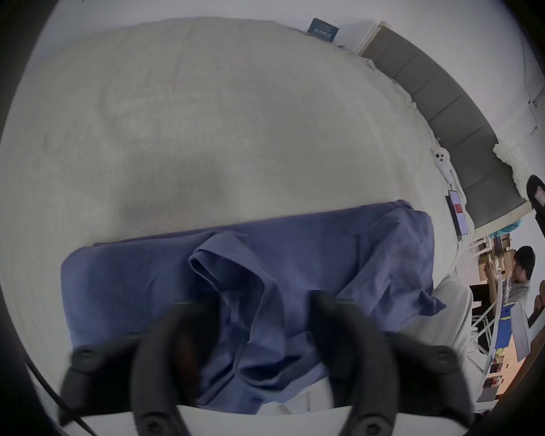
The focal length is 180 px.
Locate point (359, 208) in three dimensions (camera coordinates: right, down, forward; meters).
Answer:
(0.115, -0.012, 0.219)

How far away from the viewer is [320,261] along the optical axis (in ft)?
0.549

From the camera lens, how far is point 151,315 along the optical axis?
4.14 inches

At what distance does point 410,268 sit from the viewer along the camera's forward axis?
0.606 ft

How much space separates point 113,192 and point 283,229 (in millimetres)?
171

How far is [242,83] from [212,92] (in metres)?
0.059

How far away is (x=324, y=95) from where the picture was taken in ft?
0.965

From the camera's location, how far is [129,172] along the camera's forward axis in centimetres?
13.6

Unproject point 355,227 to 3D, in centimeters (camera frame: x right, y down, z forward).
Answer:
(9.8, 1.1, 19.7)

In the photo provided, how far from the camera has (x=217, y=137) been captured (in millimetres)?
182

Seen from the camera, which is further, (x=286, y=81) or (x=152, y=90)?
(x=286, y=81)

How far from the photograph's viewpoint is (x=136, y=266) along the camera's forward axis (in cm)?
11.3

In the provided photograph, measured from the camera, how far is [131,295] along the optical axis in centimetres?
10.5

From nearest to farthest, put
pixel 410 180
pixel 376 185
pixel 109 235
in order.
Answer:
pixel 109 235
pixel 376 185
pixel 410 180

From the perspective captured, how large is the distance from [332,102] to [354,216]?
0.790 ft

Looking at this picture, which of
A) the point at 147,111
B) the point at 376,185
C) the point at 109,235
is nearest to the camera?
the point at 109,235

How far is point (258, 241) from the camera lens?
0.504ft

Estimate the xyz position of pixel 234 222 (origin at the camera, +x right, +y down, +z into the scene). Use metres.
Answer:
(-0.035, 0.004, 0.162)

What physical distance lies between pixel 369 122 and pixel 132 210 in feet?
1.452

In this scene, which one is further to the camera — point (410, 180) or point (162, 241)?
point (410, 180)

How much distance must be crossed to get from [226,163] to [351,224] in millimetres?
156

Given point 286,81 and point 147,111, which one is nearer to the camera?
point 147,111

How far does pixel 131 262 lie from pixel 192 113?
0.590ft
